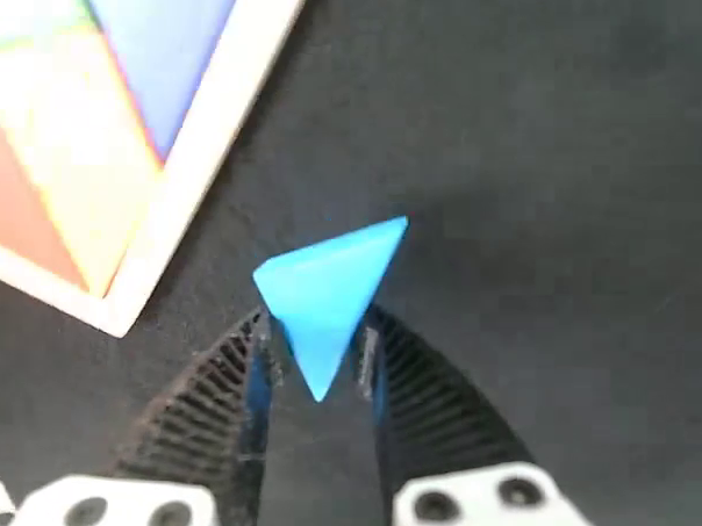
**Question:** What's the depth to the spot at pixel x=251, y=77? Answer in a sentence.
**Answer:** In this image, the depth of the spot at pixel x=251, y=77 is roughly 13.4cm.

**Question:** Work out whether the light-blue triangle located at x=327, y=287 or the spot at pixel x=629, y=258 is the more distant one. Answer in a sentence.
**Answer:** Of the light-blue triangle located at x=327, y=287 and the spot at pixel x=629, y=258, the camera is farther from the spot at pixel x=629, y=258.

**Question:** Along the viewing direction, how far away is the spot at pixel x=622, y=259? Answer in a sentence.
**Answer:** The spot at pixel x=622, y=259 has a depth from the camera of 16.4cm.

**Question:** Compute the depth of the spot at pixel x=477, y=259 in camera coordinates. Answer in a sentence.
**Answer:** The image puts the spot at pixel x=477, y=259 at a depth of 16.4cm.

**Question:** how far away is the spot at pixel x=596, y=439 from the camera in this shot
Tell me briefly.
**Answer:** The spot at pixel x=596, y=439 sits 19.9cm from the camera.

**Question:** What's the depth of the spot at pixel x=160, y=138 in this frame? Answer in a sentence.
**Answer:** The distance between the lens and the spot at pixel x=160, y=138 is 14.2cm.

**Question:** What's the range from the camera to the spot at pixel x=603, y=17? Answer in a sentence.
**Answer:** The spot at pixel x=603, y=17 appears at a camera distance of 13.1cm.

